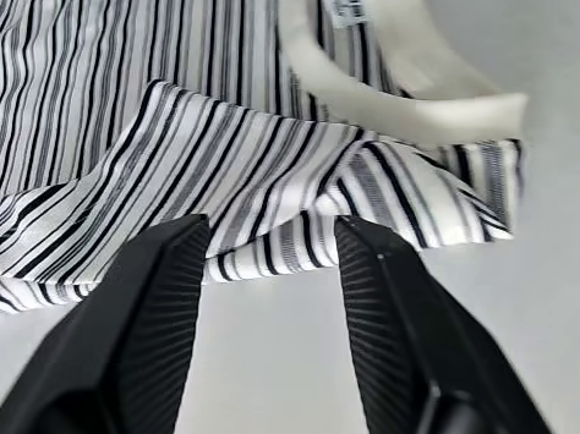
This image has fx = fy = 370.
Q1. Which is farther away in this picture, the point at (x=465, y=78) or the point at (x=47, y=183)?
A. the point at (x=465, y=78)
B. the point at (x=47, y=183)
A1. B.

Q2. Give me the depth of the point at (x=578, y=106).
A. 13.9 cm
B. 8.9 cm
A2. A.

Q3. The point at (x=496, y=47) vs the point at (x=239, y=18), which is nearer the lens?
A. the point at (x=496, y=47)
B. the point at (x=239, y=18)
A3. A.

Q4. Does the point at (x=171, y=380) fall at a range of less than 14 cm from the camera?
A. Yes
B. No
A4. A.

